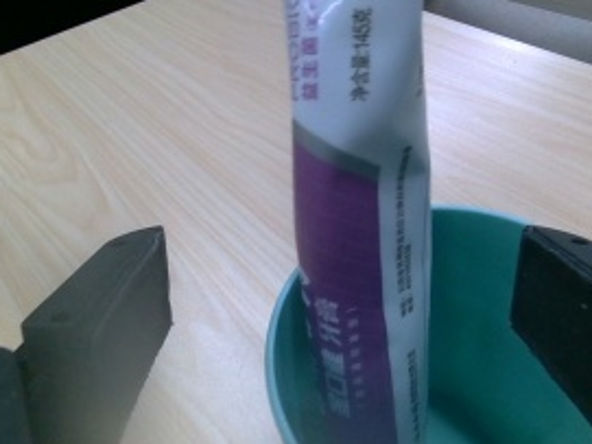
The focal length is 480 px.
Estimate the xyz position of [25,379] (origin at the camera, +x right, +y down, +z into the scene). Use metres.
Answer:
(-0.037, 0.021, 0.064)

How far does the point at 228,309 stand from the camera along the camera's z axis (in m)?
0.235

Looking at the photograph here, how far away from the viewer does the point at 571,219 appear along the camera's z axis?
0.840 feet

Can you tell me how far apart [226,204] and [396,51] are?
21.1cm

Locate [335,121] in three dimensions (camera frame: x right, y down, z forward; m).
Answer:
(0.007, -0.019, 0.090)

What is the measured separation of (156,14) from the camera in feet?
1.625

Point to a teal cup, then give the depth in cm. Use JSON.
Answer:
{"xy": [481, 399], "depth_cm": 16.8}

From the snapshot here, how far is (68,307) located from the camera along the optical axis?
0.069m

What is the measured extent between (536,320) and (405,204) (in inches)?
1.31

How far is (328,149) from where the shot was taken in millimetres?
93

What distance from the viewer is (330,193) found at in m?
0.096

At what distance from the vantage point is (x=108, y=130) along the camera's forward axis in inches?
13.99

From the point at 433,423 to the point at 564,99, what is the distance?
0.852 feet

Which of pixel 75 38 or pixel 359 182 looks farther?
pixel 75 38

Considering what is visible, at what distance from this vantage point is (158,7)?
0.507 metres

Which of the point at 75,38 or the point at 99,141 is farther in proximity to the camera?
the point at 75,38

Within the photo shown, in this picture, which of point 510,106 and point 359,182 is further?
point 510,106

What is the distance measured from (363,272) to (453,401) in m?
0.106
